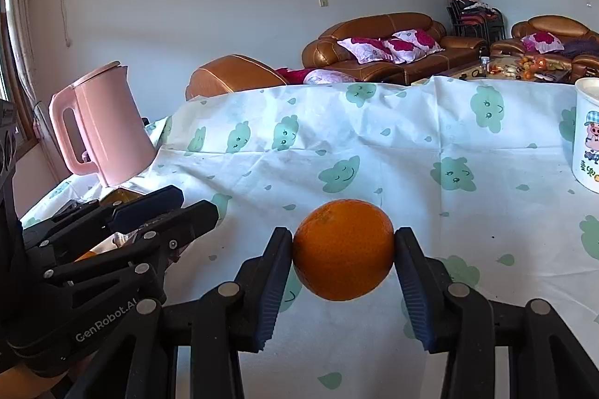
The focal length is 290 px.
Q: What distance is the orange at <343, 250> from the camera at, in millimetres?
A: The orange at <343, 250> sits about 105 mm away.
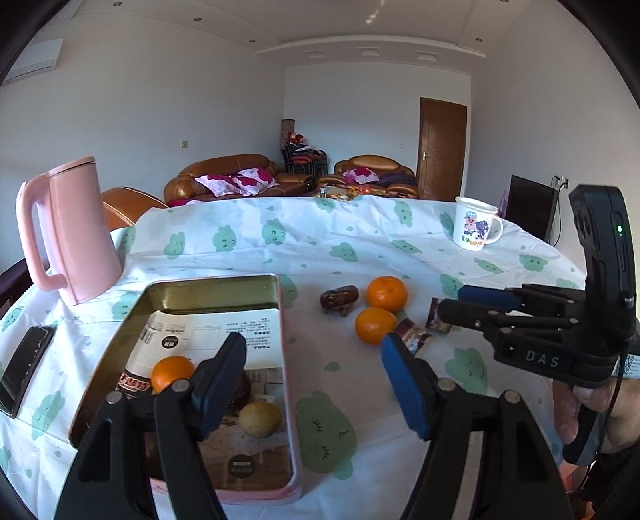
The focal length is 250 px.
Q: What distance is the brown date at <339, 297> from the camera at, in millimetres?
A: The brown date at <339, 297> sits about 250 mm away.
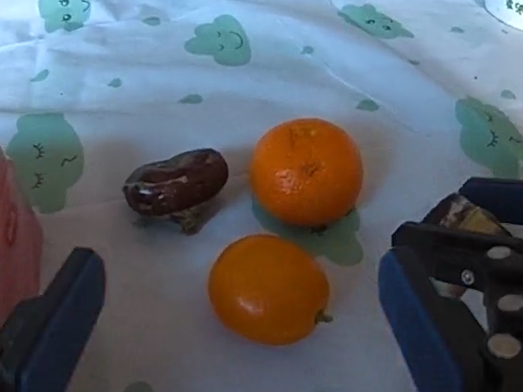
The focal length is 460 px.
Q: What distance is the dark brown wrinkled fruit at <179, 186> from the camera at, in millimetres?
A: The dark brown wrinkled fruit at <179, 186> sits about 170 mm away.
